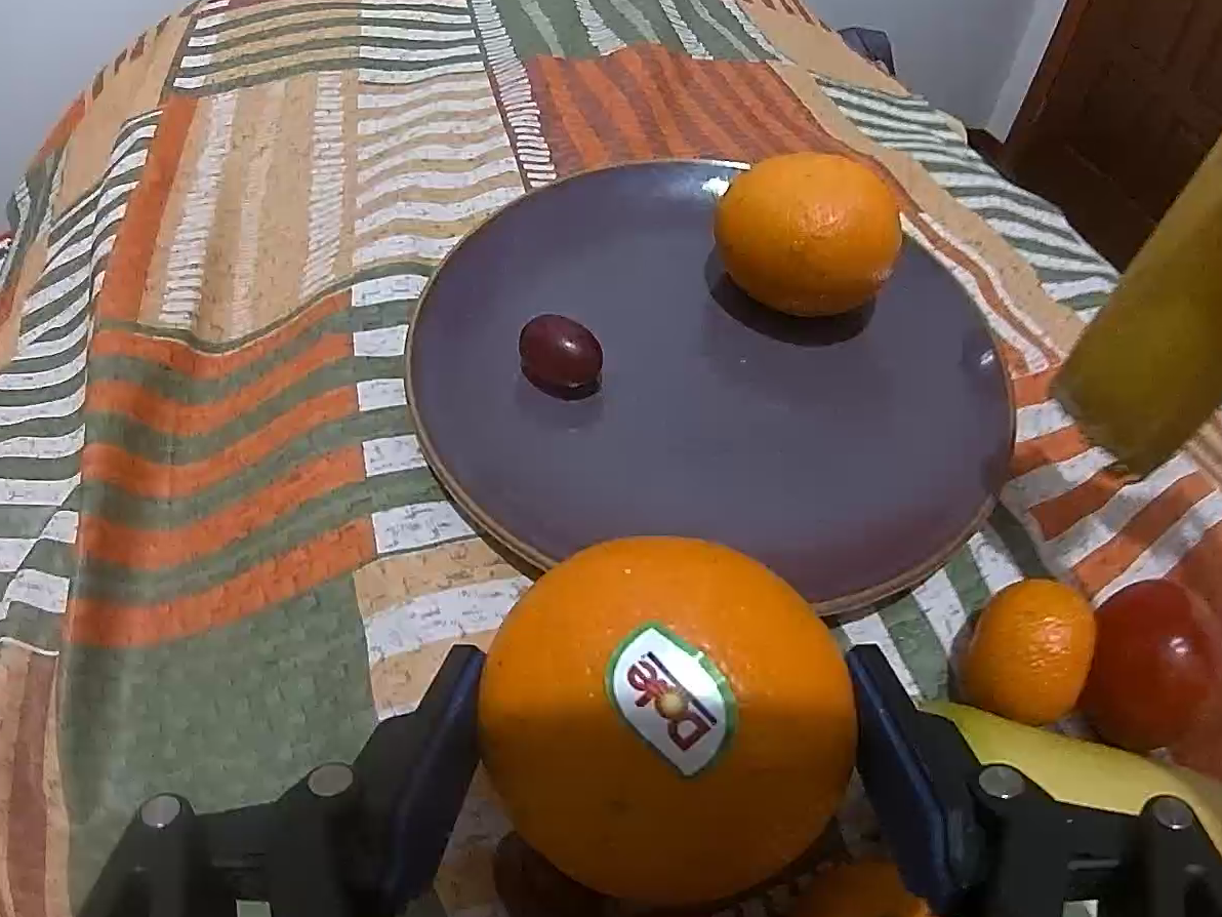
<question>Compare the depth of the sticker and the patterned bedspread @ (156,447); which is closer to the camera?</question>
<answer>the sticker</answer>
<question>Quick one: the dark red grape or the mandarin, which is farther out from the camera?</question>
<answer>the dark red grape</answer>
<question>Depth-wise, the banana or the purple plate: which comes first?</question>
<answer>the banana</answer>
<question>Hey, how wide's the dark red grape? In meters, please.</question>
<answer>0.025 meters</answer>
